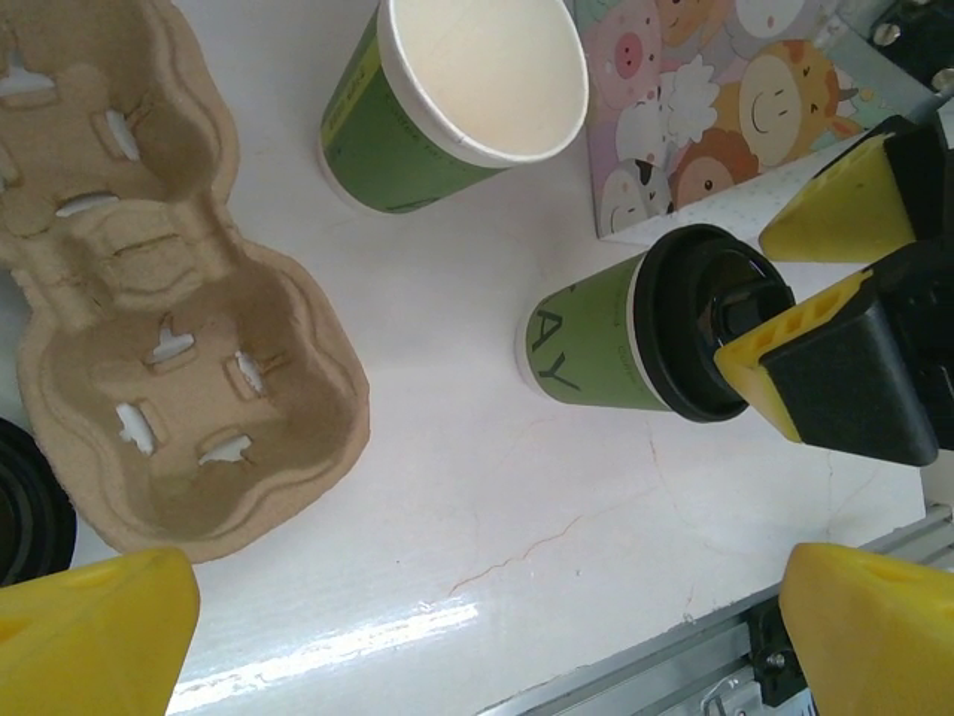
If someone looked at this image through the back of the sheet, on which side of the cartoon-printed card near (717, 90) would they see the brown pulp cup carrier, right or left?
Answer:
right
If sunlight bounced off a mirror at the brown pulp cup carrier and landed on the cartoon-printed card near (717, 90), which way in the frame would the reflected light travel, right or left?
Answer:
right
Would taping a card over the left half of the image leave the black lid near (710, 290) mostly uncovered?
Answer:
yes
